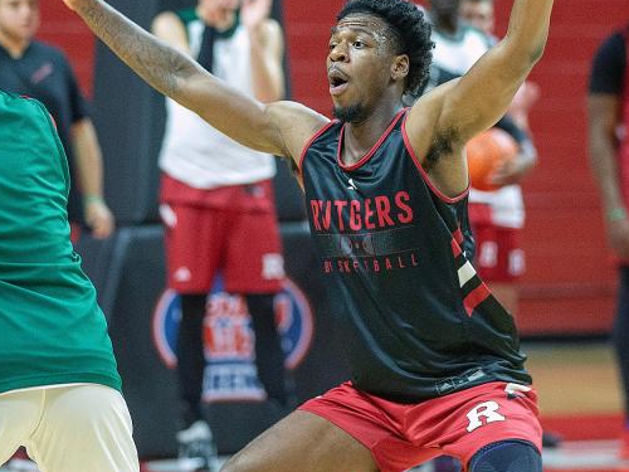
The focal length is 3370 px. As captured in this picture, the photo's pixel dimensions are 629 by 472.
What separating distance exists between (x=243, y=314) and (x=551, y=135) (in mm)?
11927

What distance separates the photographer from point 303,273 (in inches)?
662

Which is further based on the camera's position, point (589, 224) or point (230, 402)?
point (589, 224)

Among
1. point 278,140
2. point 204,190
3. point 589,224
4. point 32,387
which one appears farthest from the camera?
point 589,224

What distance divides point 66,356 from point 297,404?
894 centimetres

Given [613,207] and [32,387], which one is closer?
[32,387]

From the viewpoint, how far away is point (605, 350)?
28.1 m

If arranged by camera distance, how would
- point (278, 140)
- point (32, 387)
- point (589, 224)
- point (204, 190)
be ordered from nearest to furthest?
point (32, 387)
point (278, 140)
point (204, 190)
point (589, 224)

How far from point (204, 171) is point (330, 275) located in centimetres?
693

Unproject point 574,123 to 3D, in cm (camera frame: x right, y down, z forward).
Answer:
(219, -95, 2843)

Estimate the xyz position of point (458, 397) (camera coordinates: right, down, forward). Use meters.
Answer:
(0.35, 0.39, 8.25)

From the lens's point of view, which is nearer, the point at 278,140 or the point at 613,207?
the point at 278,140

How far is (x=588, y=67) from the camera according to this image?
28.3 meters

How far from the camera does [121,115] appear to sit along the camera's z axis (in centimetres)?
1696

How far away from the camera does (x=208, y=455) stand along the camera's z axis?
1536 cm

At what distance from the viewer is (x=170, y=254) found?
1559 centimetres

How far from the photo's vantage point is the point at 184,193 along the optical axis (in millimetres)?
15547

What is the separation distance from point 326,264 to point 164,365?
773cm

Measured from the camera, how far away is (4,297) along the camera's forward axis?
24.4ft

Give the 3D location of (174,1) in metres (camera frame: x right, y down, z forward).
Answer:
(-0.68, -1.14, 16.40)

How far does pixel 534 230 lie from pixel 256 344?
12.7 meters

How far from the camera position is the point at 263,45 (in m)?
15.1

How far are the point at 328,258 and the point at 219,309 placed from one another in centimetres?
808
